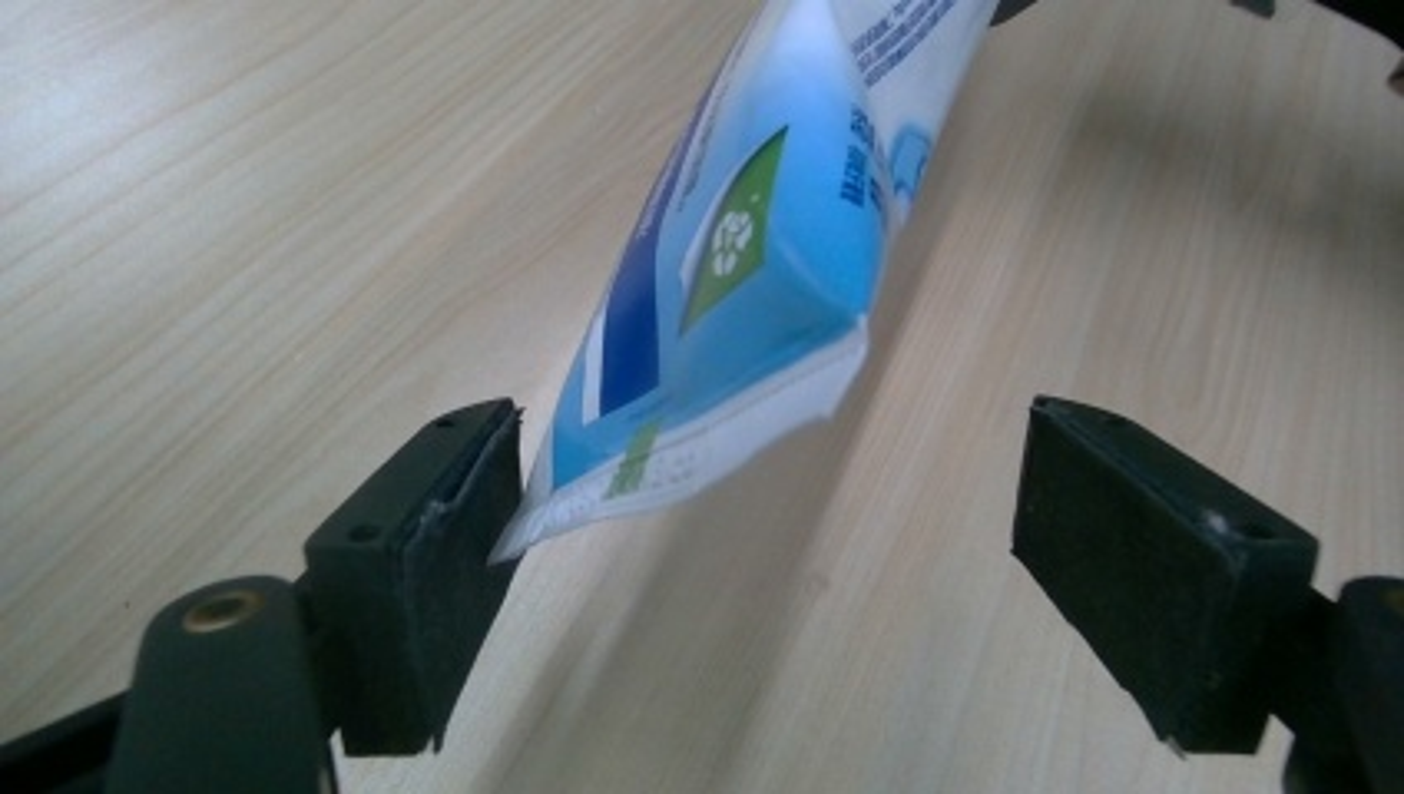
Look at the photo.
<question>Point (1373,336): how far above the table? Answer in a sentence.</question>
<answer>Its height is 0.000 m.</answer>
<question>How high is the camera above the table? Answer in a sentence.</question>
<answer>It's 0.169 m up.</answer>
